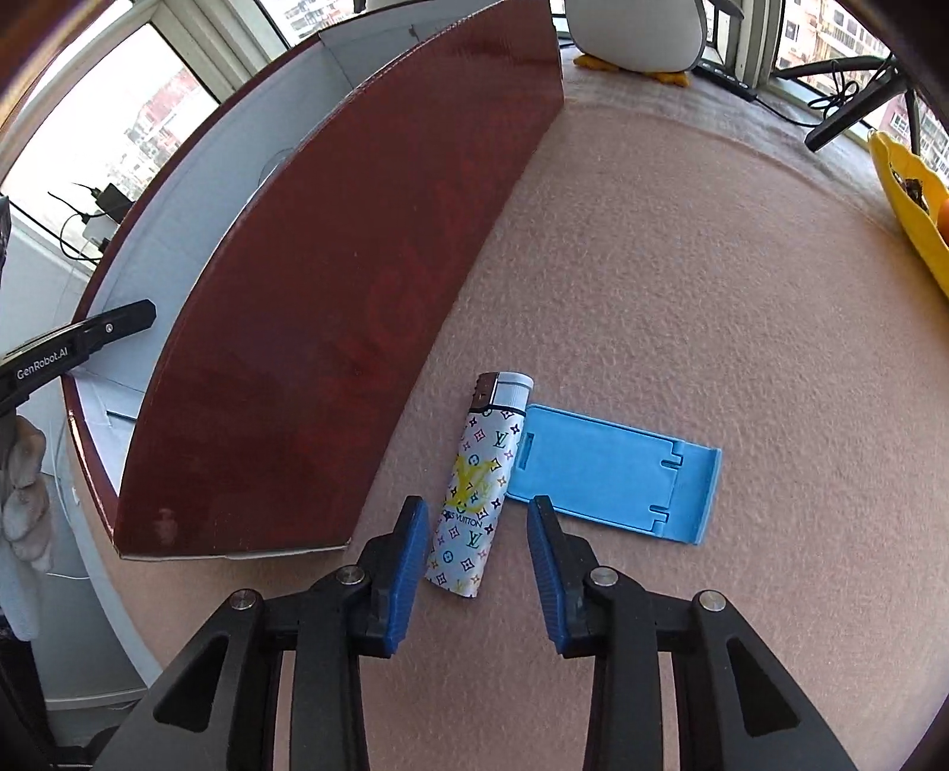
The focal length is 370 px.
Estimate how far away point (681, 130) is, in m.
0.17
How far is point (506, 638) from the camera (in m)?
0.12
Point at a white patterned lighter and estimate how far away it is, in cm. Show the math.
Location: (489, 443)
Edges: (448, 590), (509, 372)
Apparent size = √((509 - 448)² + (590 - 372)²) = 226 px
True size ≈ 8.1 cm
Depth = focal length × true size / apparent size = 370 × 8.1 / 226 = 13.3 cm
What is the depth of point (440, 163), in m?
0.11
